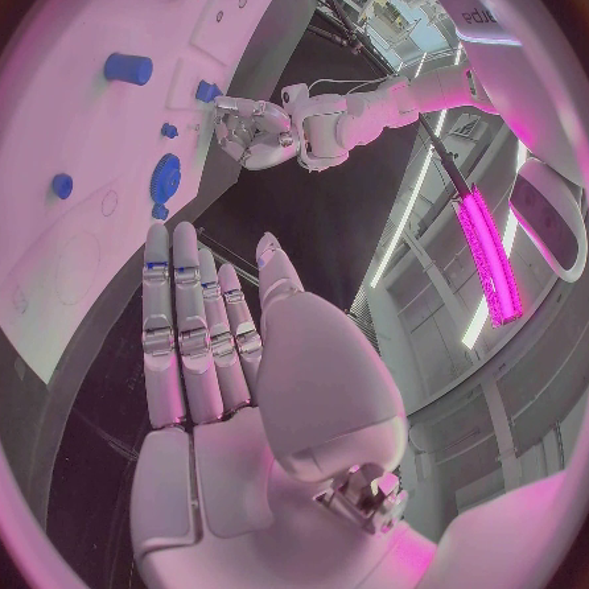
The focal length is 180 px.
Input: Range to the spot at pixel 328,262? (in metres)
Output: 1.299 m
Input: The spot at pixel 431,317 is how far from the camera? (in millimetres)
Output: 2379 mm
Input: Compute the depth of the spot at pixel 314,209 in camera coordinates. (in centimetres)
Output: 113.1 cm
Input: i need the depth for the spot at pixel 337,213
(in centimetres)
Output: 118.3 cm
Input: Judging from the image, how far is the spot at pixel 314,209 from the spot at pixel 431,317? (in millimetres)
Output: 2517 mm
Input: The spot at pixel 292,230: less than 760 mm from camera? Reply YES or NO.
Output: NO
